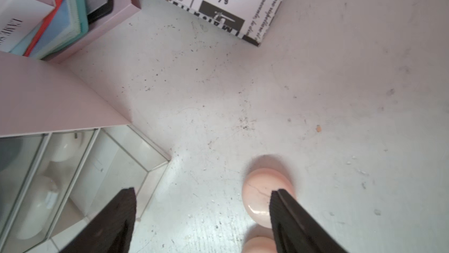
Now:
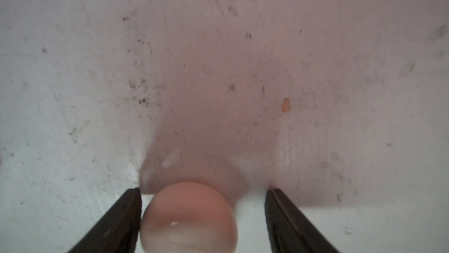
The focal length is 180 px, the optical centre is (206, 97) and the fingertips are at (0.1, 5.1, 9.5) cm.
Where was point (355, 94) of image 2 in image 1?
[355, 122]
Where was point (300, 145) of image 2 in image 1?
[330, 150]
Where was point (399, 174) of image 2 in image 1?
[398, 169]
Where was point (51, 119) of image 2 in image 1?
[200, 136]
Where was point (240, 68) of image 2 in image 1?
[292, 111]
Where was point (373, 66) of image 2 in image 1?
[360, 108]
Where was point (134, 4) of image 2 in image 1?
[244, 87]
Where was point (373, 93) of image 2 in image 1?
[365, 121]
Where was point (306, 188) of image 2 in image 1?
[339, 177]
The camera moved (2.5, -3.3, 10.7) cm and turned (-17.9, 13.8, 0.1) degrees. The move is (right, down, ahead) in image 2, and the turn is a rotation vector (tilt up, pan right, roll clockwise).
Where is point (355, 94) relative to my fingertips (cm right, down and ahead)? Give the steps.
Match in image 1: (355, 122)
Lens distortion: small
With the camera's turn undone = (355, 122) rotated by (17.9, -13.8, -0.1) degrees = (294, 65)
Parallax in x = 294 - 355 = -61 px
Pixels from centre = 294 - 206 = 88 px
Depth = (focal length * move right - pixels from centre * move ahead) / parallax = (180 * 2.5 - 88 * 10.7) / (-61) = (450 - 941.6) / (-61) = -491.6 / (-61) = 8.1 cm
Right of the camera = (x - centre x) * depth / focal length = (355 - 206) * 8.1 / 180 = 6.7 cm
Down from the camera = (y - centre y) * depth / focal length = (94 - 97) * 8.1 / 180 = -0.1 cm
From the fingertips = (right, down, depth) - fingertips = (6.7, -0.1, 8.1) - (0.1, 5.1, 9.5) = (6.6, -5.2, -1.4) cm
Would closing now pinch that exact spot? no
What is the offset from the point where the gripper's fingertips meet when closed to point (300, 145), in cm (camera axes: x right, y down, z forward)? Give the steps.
Match in image 1: (330, 150)
Lens distortion: small
With the camera's turn undone = (330, 150) rotated by (17.9, -13.8, -0.1) degrees = (271, 89)
Parallax in y = 89 - 145 = -56 px
Pixels from centre = 89 - 97 = -8 px
Depth = (focal length * move down - pixels from centre * move ahead) / parallax = (180 * (-3.3) - (-8) * 10.7) / (-56) = (-594 - (-85.6)) / (-56) = -508.4 / (-56) = 9.1 cm
Right of the camera ~ 4.8 cm
Down from the camera ~ 2.2 cm
From the fingertips = (right, down, depth) - fingertips = (4.8, 2.2, 9.1) - (0.1, 5.1, 9.5) = (4.7, -2.9, -0.4) cm
Would closing now pinch that exact spot? no
